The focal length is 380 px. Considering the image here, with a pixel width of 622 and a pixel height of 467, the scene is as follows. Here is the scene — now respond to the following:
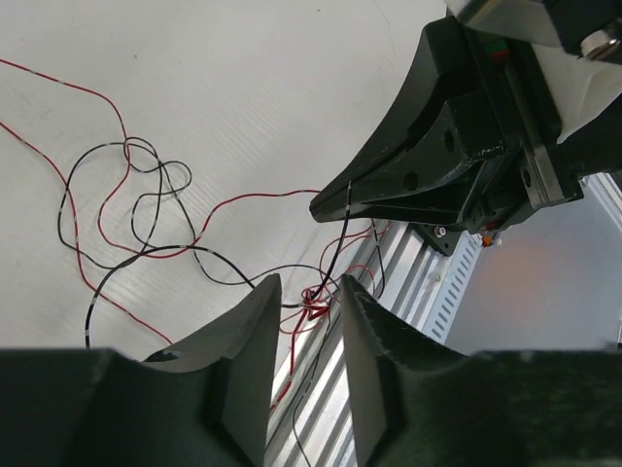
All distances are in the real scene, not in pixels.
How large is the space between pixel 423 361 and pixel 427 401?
0.026 m

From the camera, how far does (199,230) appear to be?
32.3cm

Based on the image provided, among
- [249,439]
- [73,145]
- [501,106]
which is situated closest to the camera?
[249,439]

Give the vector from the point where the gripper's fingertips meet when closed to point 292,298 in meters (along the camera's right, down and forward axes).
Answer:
(-0.007, 0.035, 0.207)

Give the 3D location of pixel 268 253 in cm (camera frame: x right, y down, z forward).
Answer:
(-3.0, 1.0, 35.0)

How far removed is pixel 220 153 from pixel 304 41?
167 mm

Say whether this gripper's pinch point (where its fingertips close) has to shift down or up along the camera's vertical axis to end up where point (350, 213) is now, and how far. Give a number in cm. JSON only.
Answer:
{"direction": "up", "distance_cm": 3.3}

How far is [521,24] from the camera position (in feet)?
0.261

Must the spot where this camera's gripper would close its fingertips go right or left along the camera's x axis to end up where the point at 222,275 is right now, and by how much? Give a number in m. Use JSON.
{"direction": "left", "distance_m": 0.066}

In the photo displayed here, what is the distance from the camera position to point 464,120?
0.122 metres

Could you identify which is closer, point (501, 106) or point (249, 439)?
point (249, 439)

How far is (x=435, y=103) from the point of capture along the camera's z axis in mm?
140

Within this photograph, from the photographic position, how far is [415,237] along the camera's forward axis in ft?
1.446

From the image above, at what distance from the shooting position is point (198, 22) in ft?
1.137

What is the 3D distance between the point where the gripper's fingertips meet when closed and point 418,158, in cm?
7.1

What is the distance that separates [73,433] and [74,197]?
29.9 centimetres

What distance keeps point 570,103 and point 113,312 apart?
297 mm

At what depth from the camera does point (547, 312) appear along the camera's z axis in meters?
0.551

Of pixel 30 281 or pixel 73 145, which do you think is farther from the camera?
pixel 73 145

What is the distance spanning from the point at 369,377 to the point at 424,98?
11.4 centimetres

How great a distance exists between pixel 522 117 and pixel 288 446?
324mm

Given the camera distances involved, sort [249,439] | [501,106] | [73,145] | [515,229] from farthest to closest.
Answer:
[515,229]
[73,145]
[501,106]
[249,439]

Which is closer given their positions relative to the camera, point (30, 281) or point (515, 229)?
point (30, 281)

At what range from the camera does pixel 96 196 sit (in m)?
0.290

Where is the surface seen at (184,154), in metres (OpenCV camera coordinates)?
(-0.100, -0.076, 0.325)

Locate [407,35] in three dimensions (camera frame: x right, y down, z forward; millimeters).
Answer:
(140, -269, 482)

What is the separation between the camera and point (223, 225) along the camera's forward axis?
33.3 centimetres
